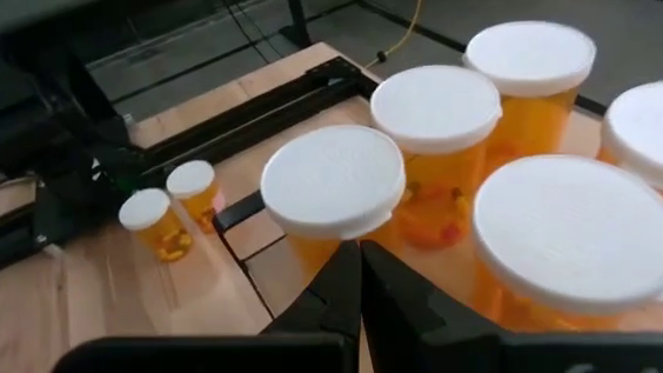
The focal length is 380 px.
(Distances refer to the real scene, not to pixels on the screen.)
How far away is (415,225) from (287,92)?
16.22 inches

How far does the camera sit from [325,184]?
113mm

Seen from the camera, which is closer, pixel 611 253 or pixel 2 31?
pixel 611 253

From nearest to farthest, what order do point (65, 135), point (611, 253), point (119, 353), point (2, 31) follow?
point (119, 353), point (611, 253), point (65, 135), point (2, 31)

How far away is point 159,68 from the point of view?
108.96 inches

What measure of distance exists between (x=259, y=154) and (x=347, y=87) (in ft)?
0.499

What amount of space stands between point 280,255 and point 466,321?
125 mm

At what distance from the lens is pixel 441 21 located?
99.69 inches

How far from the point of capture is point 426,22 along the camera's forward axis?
8.389ft

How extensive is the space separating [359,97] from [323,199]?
43.1cm

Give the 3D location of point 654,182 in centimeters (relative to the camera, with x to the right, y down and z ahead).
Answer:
(8.4, -0.1, 9.9)

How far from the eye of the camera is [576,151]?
0.382m

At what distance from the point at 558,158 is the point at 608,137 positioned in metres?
0.020

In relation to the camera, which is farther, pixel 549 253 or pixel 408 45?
pixel 408 45

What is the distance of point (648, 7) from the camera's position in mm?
2182

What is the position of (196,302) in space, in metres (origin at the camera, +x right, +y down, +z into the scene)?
(-0.122, 0.106, 0.342)

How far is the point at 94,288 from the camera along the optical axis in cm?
37.4

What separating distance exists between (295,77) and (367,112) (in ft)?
0.509

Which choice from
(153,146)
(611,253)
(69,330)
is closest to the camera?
(611,253)

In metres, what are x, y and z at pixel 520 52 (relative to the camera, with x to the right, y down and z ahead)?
(0.070, -0.050, 0.142)

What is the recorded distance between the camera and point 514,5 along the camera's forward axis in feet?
8.203

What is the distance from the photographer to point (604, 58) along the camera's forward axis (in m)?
1.918

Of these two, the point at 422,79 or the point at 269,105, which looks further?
the point at 269,105
